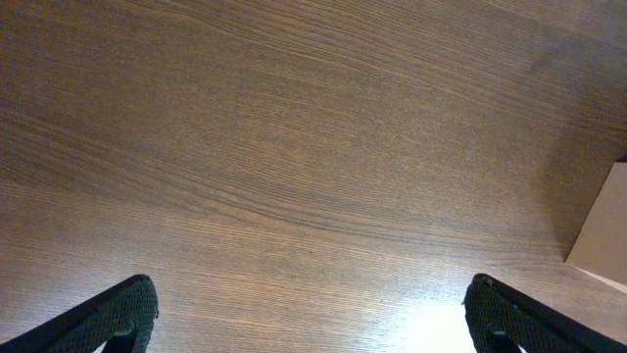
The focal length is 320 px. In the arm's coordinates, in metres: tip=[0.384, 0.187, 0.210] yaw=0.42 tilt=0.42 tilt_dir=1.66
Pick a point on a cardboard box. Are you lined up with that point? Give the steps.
Cardboard box: at (598, 256)
Spot straight below the gripper: (281, 199)
Error right in the image: about 0.355 m
Error up in the image: about -0.069 m
Image right, in the arm's axes = (cos(yaw), sin(yaw)) = (cos(0.42), sin(0.42)) = (0.913, 0.408)
Image up, in the arm's axes = (-sin(yaw), cos(yaw)) = (-0.408, 0.913)
Move = error right * image right + error up * image up = 0.355 * (0.913, 0.408) + (-0.069) * (-0.408, 0.913) = (0.352, 0.082) m
New position = tip + move = (0.384, 0.187) + (0.352, 0.082) = (0.736, 0.269) m
Length of the move = sqrt(0.352^2 + 0.082^2) = 0.361 m
Lined up (within 0.02 m)? 0.361 >= 0.02, so no
